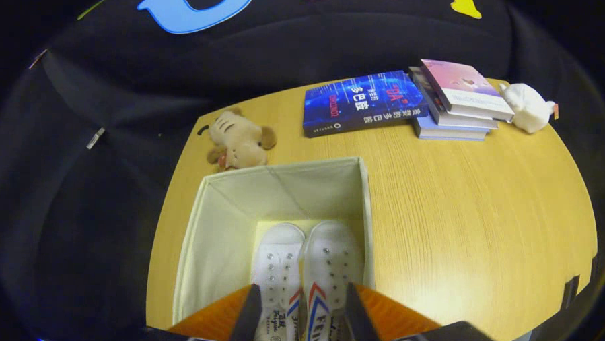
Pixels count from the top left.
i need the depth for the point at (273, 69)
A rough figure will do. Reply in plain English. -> Measured from the camera, the point at (273, 69) is 0.65 meters away.
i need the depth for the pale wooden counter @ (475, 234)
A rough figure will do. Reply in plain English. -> Measured from the camera, the pale wooden counter @ (475, 234) is 0.27 meters away.
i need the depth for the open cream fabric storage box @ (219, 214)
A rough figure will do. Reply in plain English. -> Measured from the camera, the open cream fabric storage box @ (219, 214) is 0.28 meters away.
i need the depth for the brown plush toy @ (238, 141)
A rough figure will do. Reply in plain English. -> Measured from the camera, the brown plush toy @ (238, 141) is 0.47 meters away.
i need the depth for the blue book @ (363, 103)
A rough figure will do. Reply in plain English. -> Measured from the camera, the blue book @ (363, 103) is 0.44 meters away.
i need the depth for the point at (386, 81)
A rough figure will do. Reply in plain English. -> Measured from the camera, the point at (386, 81) is 0.47 meters away.
